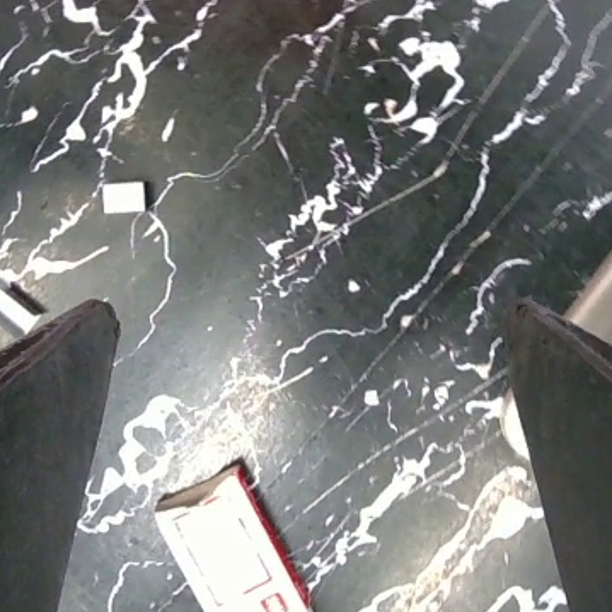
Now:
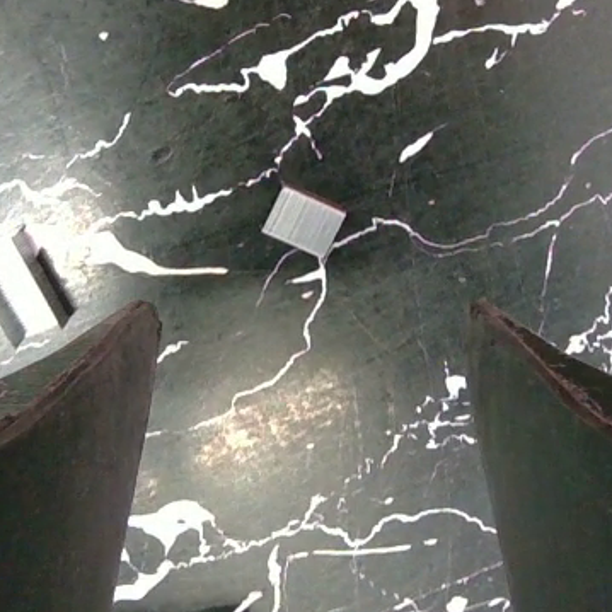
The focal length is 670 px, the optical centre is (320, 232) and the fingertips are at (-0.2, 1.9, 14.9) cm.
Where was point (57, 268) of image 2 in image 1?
[23, 288]
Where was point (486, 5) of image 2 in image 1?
[162, 41]
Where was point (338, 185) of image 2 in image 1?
[138, 171]
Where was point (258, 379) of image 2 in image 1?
[159, 300]
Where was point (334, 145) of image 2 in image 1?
[126, 152]
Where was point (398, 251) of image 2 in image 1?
[191, 189]
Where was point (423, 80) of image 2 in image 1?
[152, 95]
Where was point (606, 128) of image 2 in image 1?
[265, 61]
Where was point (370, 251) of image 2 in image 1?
[176, 196]
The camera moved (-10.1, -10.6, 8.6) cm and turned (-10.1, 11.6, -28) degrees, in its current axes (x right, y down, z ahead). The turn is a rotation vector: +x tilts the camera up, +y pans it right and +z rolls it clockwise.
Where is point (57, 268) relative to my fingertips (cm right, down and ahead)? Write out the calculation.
Same point in image 1: (23, 288)
Lens distortion: small
Corrected for the turn = (23, 288) rotated by (10.1, -11.6, 28) degrees = (-121, -30)
Parallax in y = -30 − 268 = -298 px
Pixels from centre = -30 − 232 = -262 px
Depth = (focal length × move down − pixels from centre × move ahead) / parallax = (670 × (-10.6) − (-262) × 8.6) / (-298) = (-7102 − (-2253.2)) / (-298) = -4848.8 / (-298) = 16.3 cm
Right of the camera = (x − centre x) × depth / focal length = (57 − 320) × 16.3 / 670 = -6.4 cm
Down from the camera = (y − centre y) × depth / focal length = (268 − 232) × 16.3 / 670 = 0.9 cm
From the fingertips = (right, down, depth) − fingertips = (-6.4, 0.9, 16.3) − (-0.2, 1.9, 14.9) = (-6.2, -1.0, 1.4) cm
Between the fingers? no
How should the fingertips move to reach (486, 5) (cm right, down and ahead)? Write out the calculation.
Same point in image 1: (162, 41)
Lens distortion: small
Corrected for the turn = (162, 41) rotated by (10.1, -11.6, 28) degrees = (154, -203)
Parallax in x = 154 − 486 = -332 px
Pixels from centre = 154 − 320 = -166 px
Depth = (focal length × move right − pixels from centre × move ahead) / parallax = (670 × (-10.1) − (-166) × 8.6) / (-332) = (-6767 − (-1427.6)) / (-332) = -5339.4 / (-332) = 16.1 cm
Right of the camera = (x − centre x) × depth / focal length = (486 − 320) × 16.1 / 670 = 4.0 cm
Down from the camera = (y − centre y) × depth / focal length = (5 − 232) × 16.1 / 670 = -5.5 cm
From the fingertips = (right, down, depth) − fingertips = (4.0, -5.5, 16.1) − (-0.2, 1.9, 14.9) = (4.2, -7.4, 1.2) cm
Between the fingers? no
